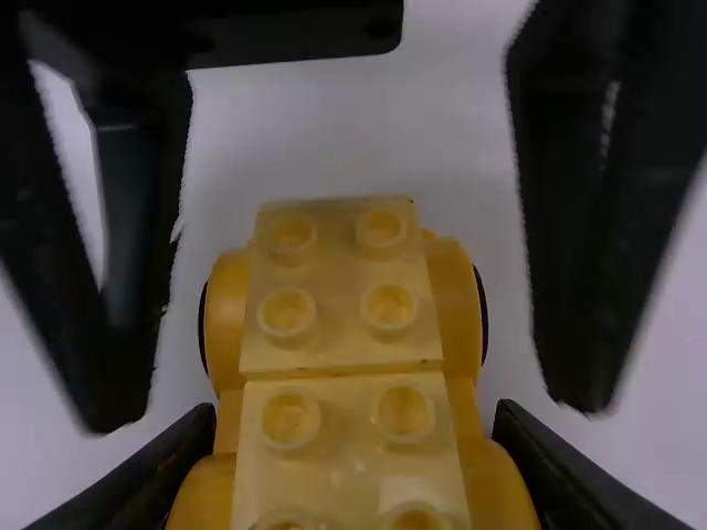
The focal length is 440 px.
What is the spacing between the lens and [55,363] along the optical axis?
0.061 meters

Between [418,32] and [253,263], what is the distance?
0.187m

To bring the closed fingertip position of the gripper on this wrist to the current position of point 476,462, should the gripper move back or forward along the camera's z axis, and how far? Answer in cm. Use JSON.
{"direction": "back", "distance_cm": 2.7}

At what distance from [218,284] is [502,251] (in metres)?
0.086

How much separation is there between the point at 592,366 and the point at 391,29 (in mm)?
81

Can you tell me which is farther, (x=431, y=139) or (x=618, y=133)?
(x=431, y=139)

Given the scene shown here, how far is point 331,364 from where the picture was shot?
0.063 meters

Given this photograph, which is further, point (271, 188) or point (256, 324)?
point (271, 188)

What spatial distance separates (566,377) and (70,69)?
10.1 cm

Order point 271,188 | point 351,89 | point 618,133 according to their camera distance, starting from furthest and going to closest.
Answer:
point 351,89 → point 271,188 → point 618,133

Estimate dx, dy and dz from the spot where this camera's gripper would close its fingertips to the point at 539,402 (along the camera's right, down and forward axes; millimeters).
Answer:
(44, -3, 9)

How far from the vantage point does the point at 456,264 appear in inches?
3.44

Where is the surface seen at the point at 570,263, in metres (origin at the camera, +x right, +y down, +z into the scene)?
(0.035, -0.001, 0.071)

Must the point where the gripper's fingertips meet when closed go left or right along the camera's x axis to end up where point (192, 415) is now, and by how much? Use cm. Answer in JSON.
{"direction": "left", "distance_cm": 3.1}

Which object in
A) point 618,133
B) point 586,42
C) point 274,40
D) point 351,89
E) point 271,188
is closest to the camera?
point 618,133

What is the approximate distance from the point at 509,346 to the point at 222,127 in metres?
0.133

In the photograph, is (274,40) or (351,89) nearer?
(274,40)

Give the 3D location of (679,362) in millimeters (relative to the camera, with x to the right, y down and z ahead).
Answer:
(83, 24, 109)

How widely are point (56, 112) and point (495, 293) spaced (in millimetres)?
190

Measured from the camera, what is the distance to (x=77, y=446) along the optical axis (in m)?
0.101

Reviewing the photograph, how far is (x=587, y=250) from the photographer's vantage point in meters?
0.063

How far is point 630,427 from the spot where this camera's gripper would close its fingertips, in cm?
6.4

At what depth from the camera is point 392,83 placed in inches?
7.31

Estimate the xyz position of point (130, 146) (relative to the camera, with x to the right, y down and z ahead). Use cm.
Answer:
(-4.5, -2.5, 8.7)

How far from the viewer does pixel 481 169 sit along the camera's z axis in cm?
15.3

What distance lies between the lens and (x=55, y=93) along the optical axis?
0.188m

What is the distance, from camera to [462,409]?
0.273ft
